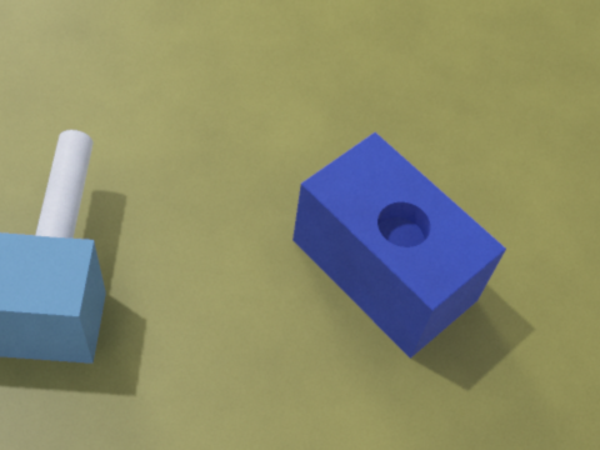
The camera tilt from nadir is 32 deg.
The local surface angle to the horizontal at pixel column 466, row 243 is 0 deg.
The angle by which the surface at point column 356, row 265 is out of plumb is 0 deg.
